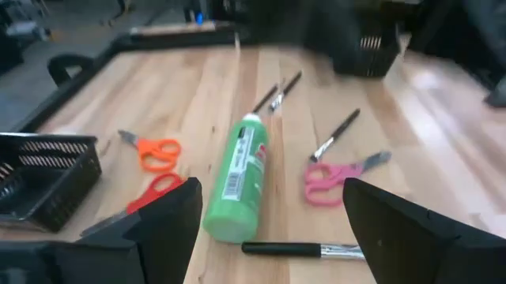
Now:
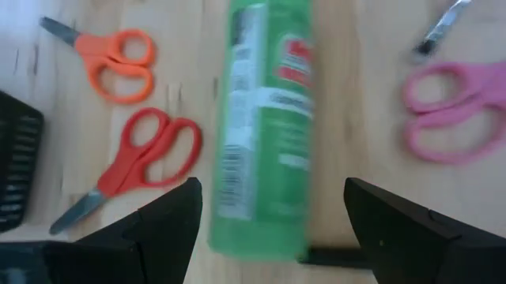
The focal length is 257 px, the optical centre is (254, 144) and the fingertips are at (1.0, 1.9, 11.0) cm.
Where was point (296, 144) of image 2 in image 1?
[259, 181]
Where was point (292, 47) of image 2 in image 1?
[261, 147]
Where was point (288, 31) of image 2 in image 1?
[262, 142]
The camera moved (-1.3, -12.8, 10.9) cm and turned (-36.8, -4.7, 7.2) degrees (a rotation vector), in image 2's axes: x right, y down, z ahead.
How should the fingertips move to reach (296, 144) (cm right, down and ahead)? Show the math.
In image 1: (259, 181)
Lens distortion: small
With the camera's turn undone = (259, 181) rotated by (36.8, 4.7, -7.2) degrees = (276, 1)
Disparity in y = 1 - 144 = -143 px
Pixels from centre = 1 - 144 = -143 px
Depth = (focal length * move down - pixels from centre * move ahead) / disparity = (257 * (-12.8) - (-143) * 10.9) / (-143) = (-3289.6 - (-1558.7)) / (-143) = -1730.9 / (-143) = 12.1 cm
Right of the camera = (x - centre x) * depth / focal length = (296 - 254) * 12.1 / 257 = 2.0 cm
Down from the camera = (y - centre y) * depth / focal length = (144 - 144) * 12.1 / 257 = 0.0 cm
From the fingertips = (right, down, depth) - fingertips = (2.0, 0.0, 12.1) - (1.0, 1.9, 11.0) = (1.0, -1.9, 1.1) cm
Between the fingers? no
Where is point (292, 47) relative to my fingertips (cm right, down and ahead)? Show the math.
In image 1: (261, 147)
Lens distortion: small
With the camera's turn undone = (261, 147) rotated by (36.8, 4.7, -7.2) degrees = (275, -47)
Disparity in y = -47 - 47 = -94 px
Pixels from centre = -47 - 144 = -191 px
Depth = (focal length * move down - pixels from centre * move ahead) / disparity = (257 * (-12.8) - (-191) * 10.9) / (-94) = (-3289.6 - (-2081.9)) / (-94) = -1207.7 / (-94) = 12.8 cm
Right of the camera = (x - centre x) * depth / focal length = (292 - 254) * 12.8 / 257 = 1.9 cm
Down from the camera = (y - centre y) * depth / focal length = (47 - 144) * 12.8 / 257 = -4.8 cm
From the fingertips = (right, down, depth) - fingertips = (1.9, -4.8, 12.8) - (1.0, 1.9, 11.0) = (0.9, -6.7, 1.8) cm
Between the fingers? no
